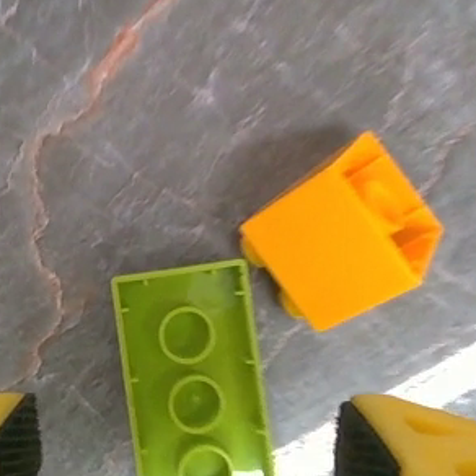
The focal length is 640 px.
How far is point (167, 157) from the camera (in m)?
0.165
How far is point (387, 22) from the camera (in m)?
0.173
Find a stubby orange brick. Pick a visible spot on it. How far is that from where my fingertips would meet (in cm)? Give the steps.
Where the fingertips would meet: pixel (187, 424), depth ≈ 9.4 cm
Stubby orange brick: pixel (343, 232), depth ≈ 14.0 cm
Forward = object depth − fingertip depth = 14.0 − 9.4 = 4.6 cm
Right of the fingertips ≈ 3.5 cm
Down from the fingertips ≈ -2.5 cm
Total distance = √(forward² + right² + down²) = √(4.6² + 3.5² + (-2.5)²) = 6.3 cm
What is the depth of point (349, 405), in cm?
8.8
